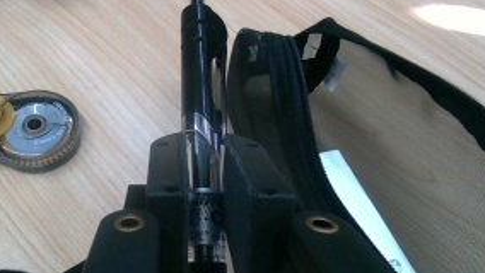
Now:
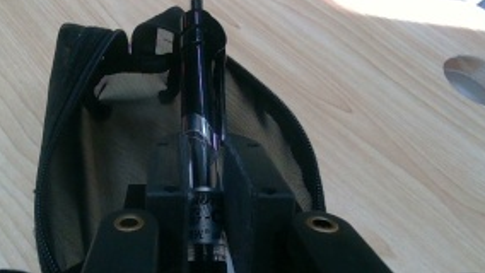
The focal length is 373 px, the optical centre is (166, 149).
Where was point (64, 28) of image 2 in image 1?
[241, 32]
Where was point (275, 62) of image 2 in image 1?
hidden
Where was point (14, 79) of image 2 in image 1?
[154, 77]
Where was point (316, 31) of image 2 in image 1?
[409, 43]
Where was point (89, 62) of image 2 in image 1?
[291, 62]
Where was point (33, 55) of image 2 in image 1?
[165, 57]
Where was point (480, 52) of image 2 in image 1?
out of view
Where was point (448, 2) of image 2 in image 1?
out of view
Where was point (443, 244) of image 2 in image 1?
out of view
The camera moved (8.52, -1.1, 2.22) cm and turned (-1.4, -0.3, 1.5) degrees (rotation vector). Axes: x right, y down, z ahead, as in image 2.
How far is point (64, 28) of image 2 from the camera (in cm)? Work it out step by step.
Same point in image 1: (241, 32)
Lens distortion: small
With the camera's turn undone = (241, 32) rotated by (1.4, 0.3, -1.5) degrees = (240, 20)
Parallax in x = 240 − 64 = 176 px
Pixels from centre = 240 − 166 = 74 px
Depth = (focal length × move right − pixels from centre × move ahead) / parallax = (373 × 8.52 − 74 × 2.22) / 176 = (3177.96 − 164.28) / 176 = 3013.68 / 176 = 17.1 cm
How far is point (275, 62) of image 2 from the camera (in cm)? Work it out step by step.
Same point in image 1: hidden, so can't triangulate
Depth ≈ 25.4 cm
